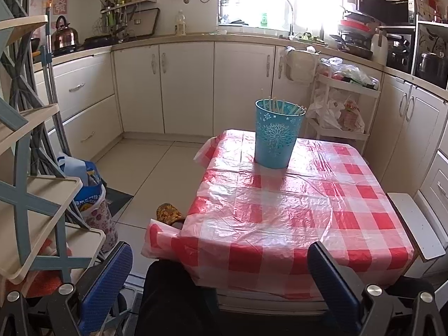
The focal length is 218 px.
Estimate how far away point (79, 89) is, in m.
1.030
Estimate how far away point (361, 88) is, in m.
0.893
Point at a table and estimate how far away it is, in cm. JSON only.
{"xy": [291, 222], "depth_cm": 41.3}
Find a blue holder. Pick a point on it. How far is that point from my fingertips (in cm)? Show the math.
Where the fingertips would meet: at (218, 239), depth ≈ 13.1 cm
Blue holder: at (278, 134), depth ≈ 50.7 cm
Forward = object depth - fingertip depth = 50.7 - 13.1 = 37.6 cm
Right of the fingertips ≈ 14.7 cm
Down from the fingertips ≈ -15.4 cm
Straight-line distance = √(forward² + right² + down²) = √(37.6² + 14.7² + (-15.4)²) = 43.2 cm
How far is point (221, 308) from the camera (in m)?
0.652
